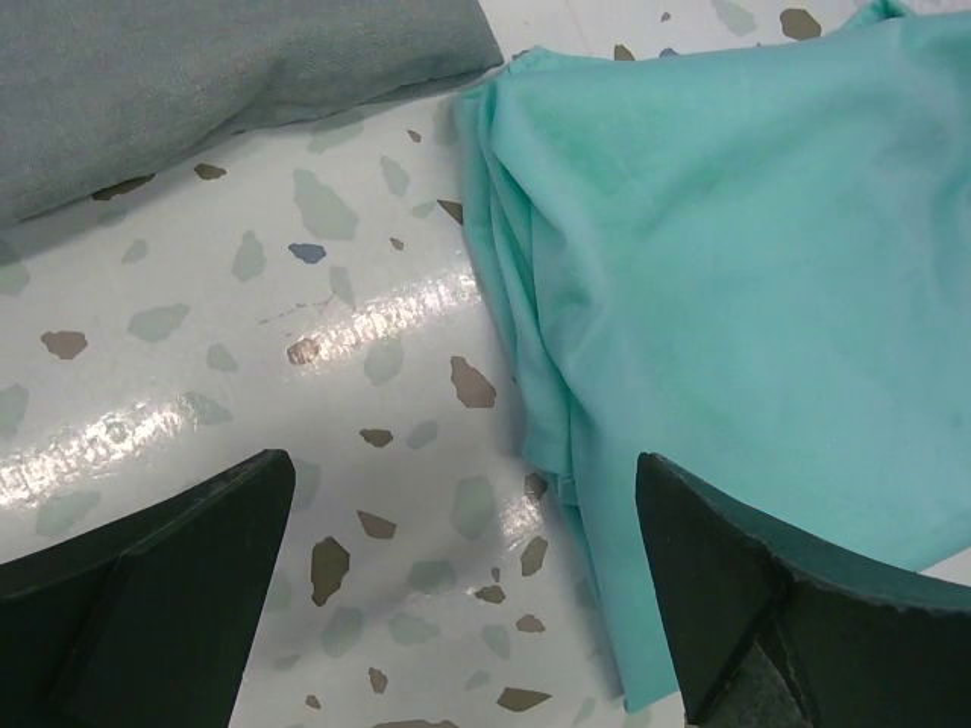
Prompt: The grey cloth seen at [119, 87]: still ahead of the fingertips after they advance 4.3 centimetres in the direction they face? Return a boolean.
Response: True

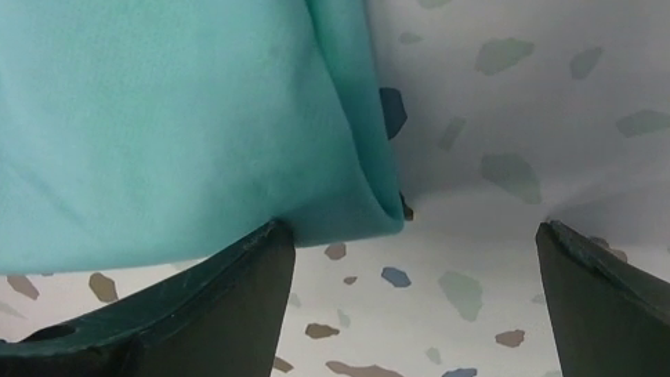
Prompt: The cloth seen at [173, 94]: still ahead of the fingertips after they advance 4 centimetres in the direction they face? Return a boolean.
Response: False

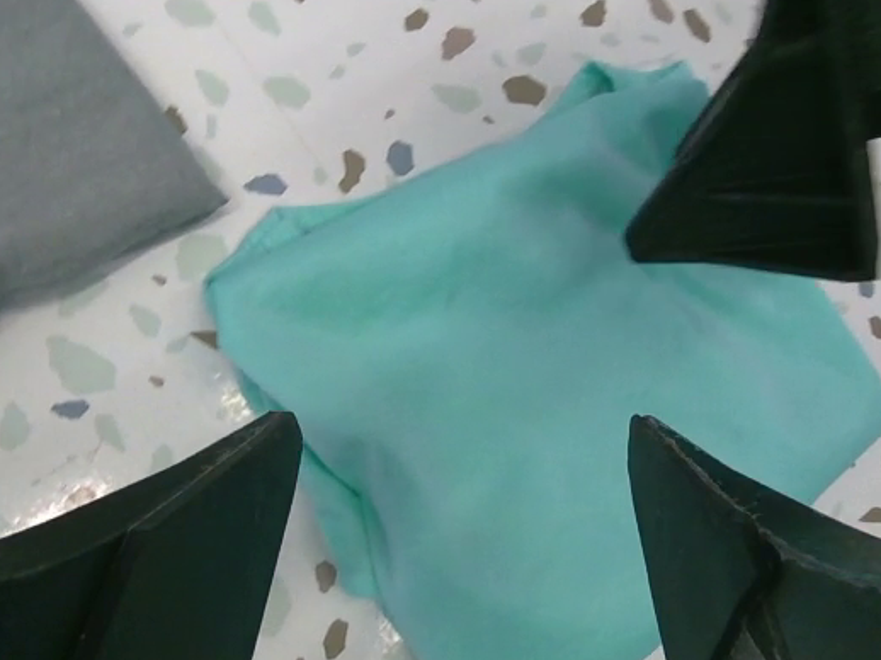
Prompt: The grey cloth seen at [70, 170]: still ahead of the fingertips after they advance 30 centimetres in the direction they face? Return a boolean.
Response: False

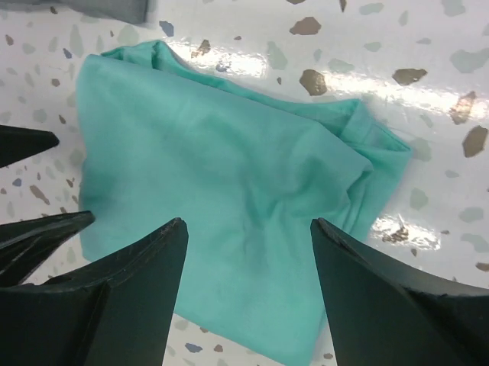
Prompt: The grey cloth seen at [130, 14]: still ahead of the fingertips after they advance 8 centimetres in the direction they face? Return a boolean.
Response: True

